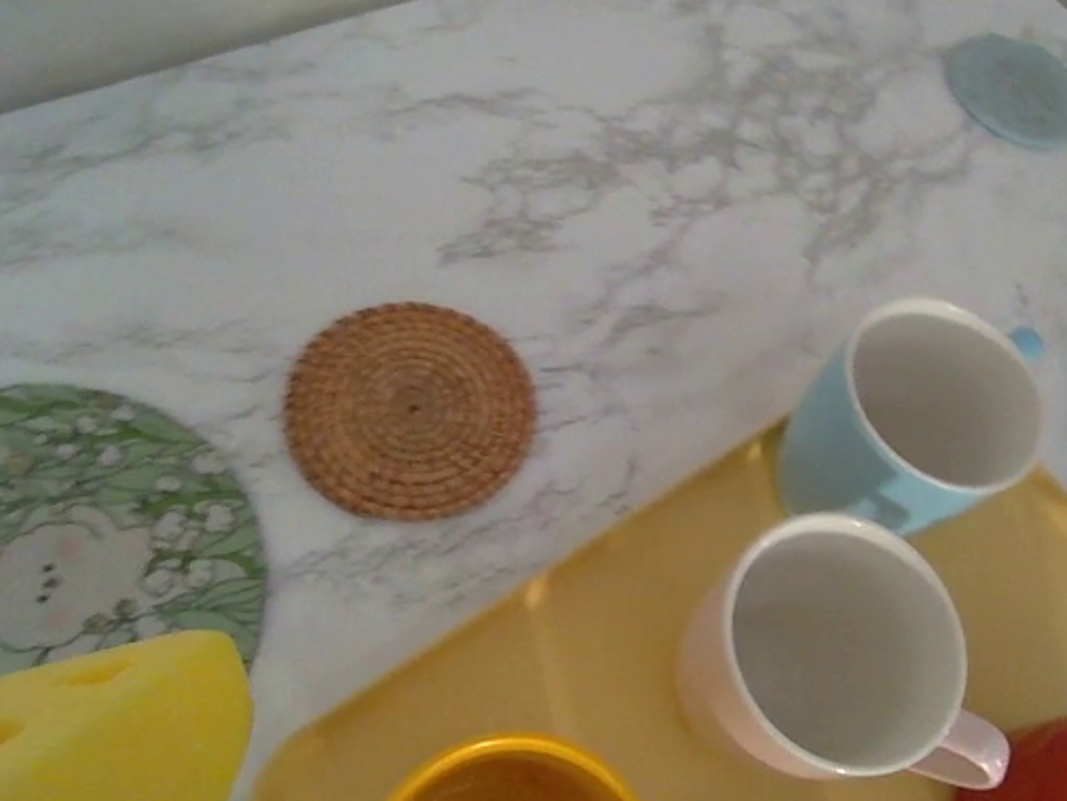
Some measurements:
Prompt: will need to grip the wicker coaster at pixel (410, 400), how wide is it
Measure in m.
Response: Roughly 0.106 m

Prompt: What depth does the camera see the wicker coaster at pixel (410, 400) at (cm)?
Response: Roughly 36.5 cm

